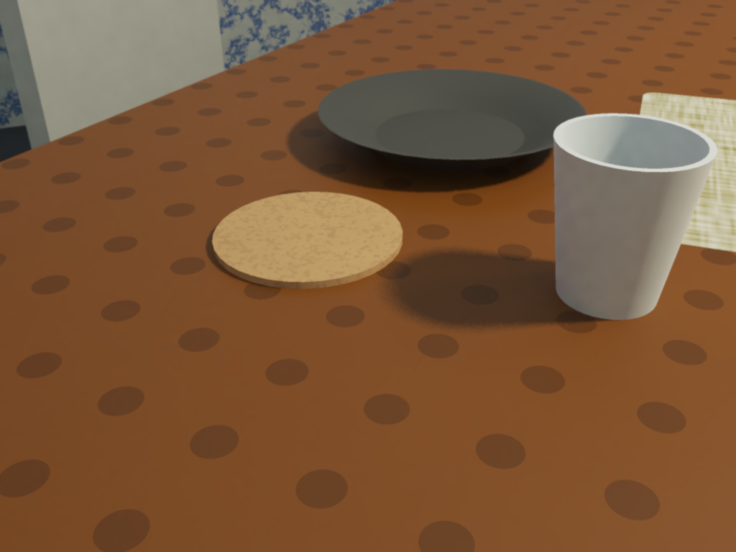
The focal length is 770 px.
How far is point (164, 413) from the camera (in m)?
0.302
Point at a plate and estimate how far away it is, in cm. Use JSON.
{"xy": [448, 116], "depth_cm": 57.6}
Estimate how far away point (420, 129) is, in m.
0.555
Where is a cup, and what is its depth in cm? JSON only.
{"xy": [623, 208], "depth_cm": 31.8}
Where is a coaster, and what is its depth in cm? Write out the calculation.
Pixel: (307, 240)
Endpoints: (213, 240), (402, 240)
Size in pixels = 402 − 213 = 189 px
True size ≈ 10.1 cm
Distance from the camera = focal length × true size / size in pixels = 770 × 10.1 / 189 = 41.1 cm
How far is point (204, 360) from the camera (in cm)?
33.1
